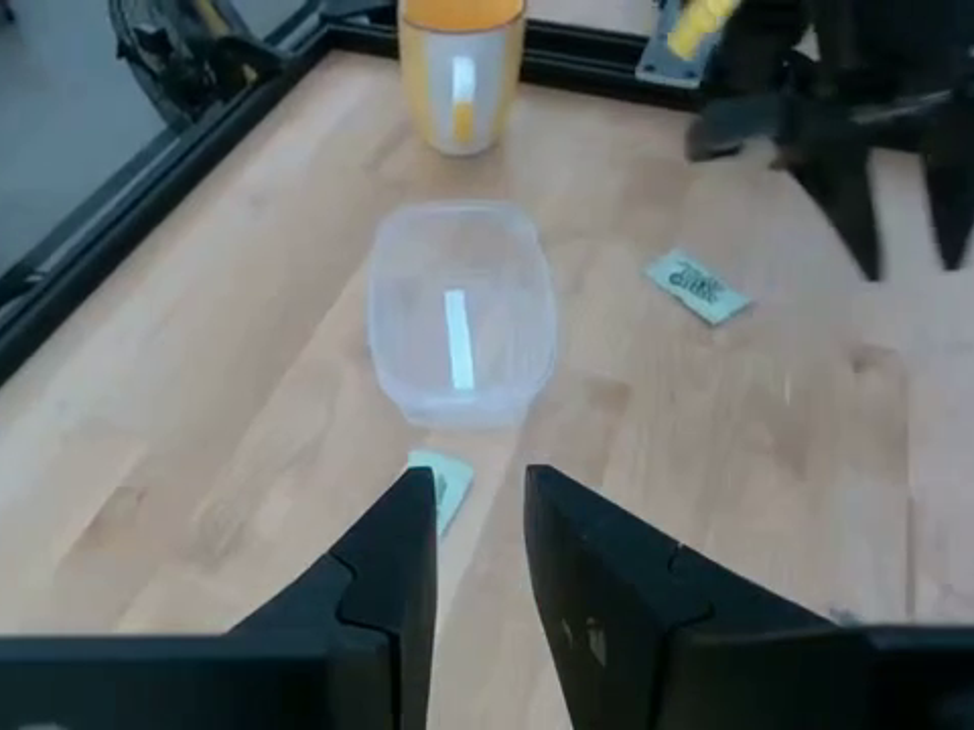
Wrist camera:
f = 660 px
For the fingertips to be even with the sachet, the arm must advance 0.274 m.
